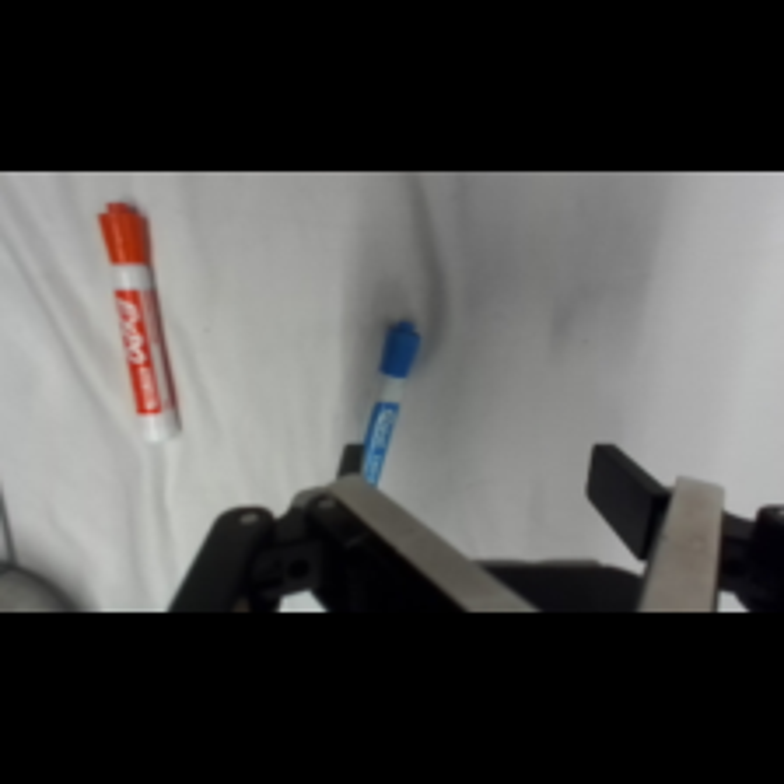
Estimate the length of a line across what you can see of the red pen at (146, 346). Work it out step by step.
True span ≈ 11.7 cm
Endpoints: (120, 206), (164, 440)
Span in the image = √((164 − 120)² + (440 − 206)²) = 238 px
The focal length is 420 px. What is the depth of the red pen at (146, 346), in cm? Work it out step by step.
Distance = focal length × true span / span in the image = 420 × 11.7 / 238 = 20.6 cm
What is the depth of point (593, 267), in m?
0.232
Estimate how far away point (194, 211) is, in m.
0.212
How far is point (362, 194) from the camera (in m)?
0.215
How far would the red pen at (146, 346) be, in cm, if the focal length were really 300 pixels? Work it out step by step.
Distance = focal length × true span / span in the image = 300 × 11.7 / 238 = 14.7 cm
